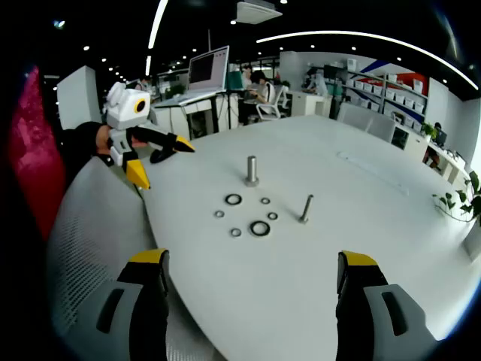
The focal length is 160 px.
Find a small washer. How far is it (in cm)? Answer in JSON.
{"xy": [266, 232], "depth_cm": 25.5}
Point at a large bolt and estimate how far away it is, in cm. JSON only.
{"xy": [251, 180], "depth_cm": 35.0}
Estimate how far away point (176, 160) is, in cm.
46.8
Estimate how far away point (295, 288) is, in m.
0.174
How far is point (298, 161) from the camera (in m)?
0.451
